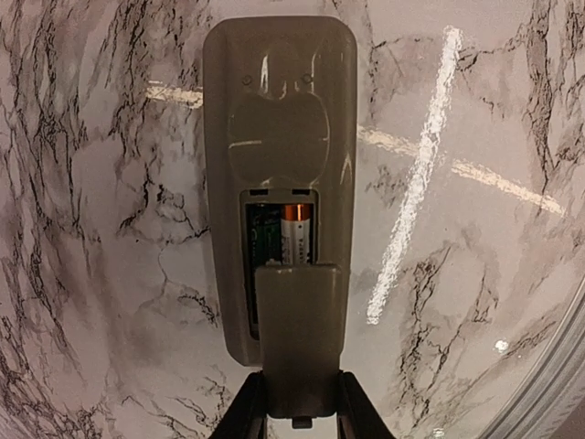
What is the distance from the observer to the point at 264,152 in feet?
0.285

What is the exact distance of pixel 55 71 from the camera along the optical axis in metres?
0.095

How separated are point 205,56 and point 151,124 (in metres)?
0.037

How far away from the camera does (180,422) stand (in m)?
0.161

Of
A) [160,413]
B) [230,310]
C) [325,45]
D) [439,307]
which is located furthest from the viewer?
[160,413]

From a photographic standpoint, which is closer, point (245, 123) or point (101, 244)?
point (245, 123)

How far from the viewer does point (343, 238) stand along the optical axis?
0.101 m

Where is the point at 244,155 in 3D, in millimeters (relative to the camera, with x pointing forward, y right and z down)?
(88, -16, -20)

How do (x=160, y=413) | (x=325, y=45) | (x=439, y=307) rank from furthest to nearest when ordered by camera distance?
(x=160, y=413) → (x=439, y=307) → (x=325, y=45)

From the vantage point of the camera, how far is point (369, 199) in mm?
115

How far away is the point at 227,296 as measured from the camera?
0.342 feet

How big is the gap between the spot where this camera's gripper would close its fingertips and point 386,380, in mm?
76

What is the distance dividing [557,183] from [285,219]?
131 mm

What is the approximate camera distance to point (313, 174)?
0.292ft

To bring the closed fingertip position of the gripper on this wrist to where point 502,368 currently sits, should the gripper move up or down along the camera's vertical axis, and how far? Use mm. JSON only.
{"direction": "down", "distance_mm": 35}

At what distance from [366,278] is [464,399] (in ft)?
0.401

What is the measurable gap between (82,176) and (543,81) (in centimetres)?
20.8

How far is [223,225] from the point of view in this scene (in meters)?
0.097

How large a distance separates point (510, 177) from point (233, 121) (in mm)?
115

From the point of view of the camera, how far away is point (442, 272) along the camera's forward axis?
12.6 cm

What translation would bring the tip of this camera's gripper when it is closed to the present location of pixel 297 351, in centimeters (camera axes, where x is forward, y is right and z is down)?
(-0.9, -0.1, -1.7)

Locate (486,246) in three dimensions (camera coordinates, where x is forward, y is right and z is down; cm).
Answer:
(12.2, 8.5, 0.9)

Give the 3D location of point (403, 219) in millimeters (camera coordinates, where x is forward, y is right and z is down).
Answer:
(118, 42, -3)

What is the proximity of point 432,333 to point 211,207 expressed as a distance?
0.118 m

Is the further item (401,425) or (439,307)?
(401,425)

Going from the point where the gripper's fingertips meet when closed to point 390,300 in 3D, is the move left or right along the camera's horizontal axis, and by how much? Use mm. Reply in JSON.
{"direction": "right", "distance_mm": 40}

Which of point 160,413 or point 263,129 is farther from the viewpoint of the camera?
point 160,413
